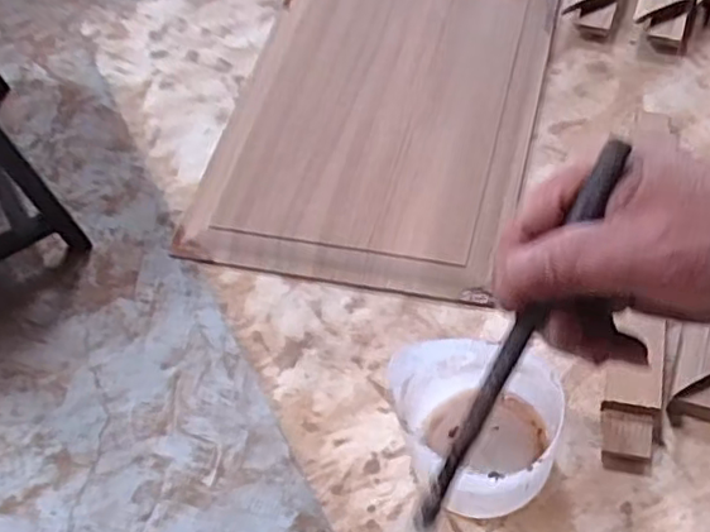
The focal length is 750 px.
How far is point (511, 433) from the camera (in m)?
0.42
